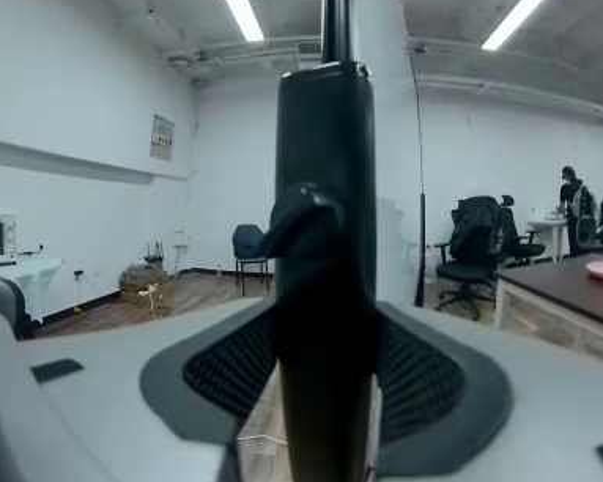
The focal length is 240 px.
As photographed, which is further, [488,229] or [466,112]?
[466,112]

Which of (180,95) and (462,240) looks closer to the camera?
(462,240)

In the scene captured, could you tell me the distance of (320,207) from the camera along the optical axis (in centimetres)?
7.8

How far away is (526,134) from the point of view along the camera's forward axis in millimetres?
2520

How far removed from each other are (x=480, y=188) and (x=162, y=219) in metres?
4.508

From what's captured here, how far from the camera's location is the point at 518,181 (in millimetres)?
2689

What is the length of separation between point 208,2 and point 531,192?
515.4cm

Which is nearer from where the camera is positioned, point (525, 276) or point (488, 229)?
point (525, 276)

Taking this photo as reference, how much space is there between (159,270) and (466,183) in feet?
13.839

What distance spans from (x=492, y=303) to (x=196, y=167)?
165.29 inches

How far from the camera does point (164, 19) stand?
174.6 centimetres

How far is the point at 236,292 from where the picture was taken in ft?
9.662

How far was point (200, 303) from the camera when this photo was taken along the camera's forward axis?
2.628 metres

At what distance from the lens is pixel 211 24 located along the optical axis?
6.780 ft

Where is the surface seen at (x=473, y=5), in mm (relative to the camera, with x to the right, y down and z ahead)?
(2062, -2738, 1514)

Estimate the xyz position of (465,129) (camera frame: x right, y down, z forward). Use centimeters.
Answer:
(237.5, -151.4, 269.7)

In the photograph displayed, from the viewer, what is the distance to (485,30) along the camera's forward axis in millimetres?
1865

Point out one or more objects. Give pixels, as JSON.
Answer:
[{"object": "board", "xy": [375, 32]}]
